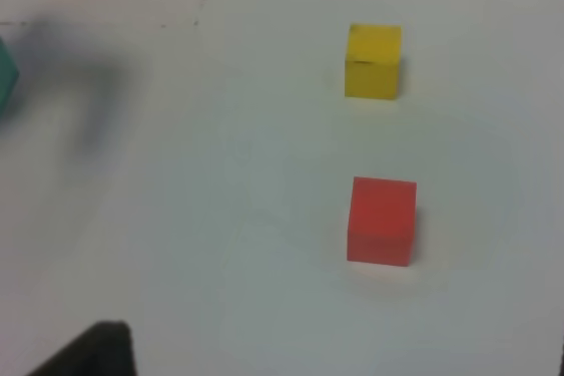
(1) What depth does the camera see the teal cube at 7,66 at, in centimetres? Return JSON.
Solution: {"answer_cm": 46.9}
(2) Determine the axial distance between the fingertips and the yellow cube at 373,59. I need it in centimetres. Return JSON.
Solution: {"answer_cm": 35.2}
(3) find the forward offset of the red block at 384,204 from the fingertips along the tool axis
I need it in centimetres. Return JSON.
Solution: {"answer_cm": 24.4}
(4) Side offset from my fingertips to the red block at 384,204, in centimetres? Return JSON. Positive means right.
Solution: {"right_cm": 4.3}
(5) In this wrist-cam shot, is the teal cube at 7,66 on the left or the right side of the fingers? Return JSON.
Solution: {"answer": "left"}
